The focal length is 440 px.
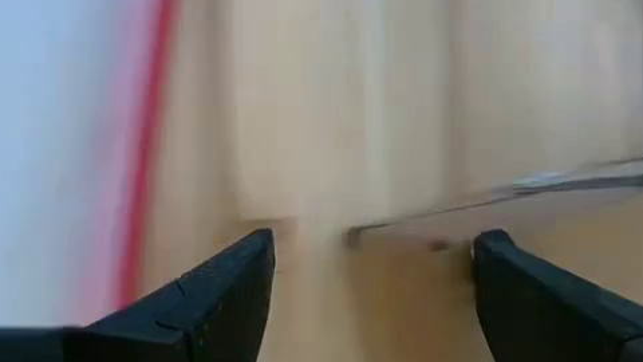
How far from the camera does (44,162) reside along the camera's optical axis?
17.3cm

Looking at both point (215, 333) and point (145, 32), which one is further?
point (145, 32)

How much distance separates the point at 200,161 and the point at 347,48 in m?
0.09

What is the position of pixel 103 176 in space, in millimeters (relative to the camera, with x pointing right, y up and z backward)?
(-89, 2, -178)

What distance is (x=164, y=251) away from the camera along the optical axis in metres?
0.18

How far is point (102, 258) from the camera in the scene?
0.17 m

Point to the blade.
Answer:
[521,193]

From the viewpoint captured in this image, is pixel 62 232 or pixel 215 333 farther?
pixel 62 232

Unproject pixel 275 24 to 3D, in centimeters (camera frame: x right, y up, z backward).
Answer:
(-2.1, 7.2, -20.0)

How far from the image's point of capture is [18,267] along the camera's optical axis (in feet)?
0.55

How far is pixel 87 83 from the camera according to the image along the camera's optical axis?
180 mm

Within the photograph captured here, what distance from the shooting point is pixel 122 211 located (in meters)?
0.18

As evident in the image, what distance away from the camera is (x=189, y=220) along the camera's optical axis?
186mm

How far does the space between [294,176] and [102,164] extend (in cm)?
8.0

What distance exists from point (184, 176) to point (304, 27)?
88 mm

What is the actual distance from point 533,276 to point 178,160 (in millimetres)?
150

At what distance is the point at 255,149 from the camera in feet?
0.64
